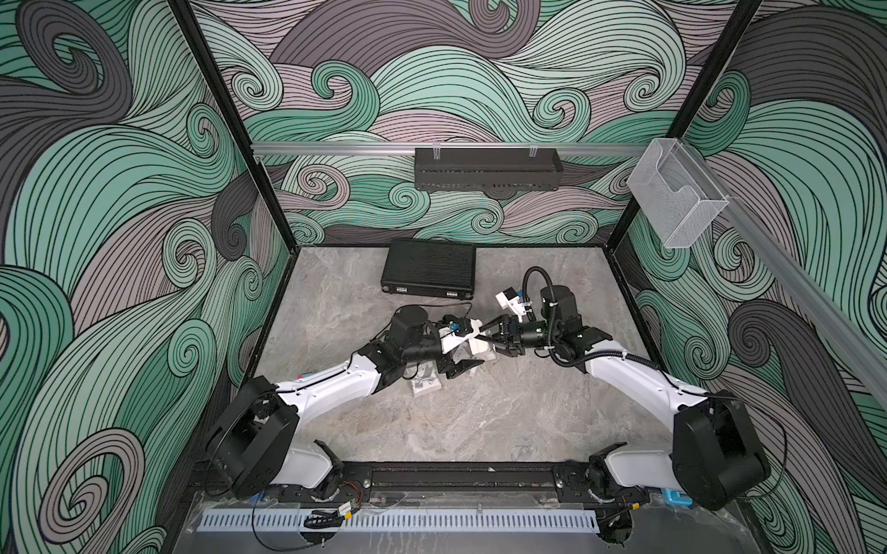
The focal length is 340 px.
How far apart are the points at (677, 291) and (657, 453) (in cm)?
58.5
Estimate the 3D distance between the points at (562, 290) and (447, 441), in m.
0.457
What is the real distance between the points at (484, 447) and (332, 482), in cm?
34.9
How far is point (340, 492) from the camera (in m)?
0.732
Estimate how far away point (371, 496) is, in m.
0.736
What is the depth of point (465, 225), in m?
1.218
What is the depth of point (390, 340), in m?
0.652
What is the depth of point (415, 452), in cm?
79.7
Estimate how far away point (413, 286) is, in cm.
105.5
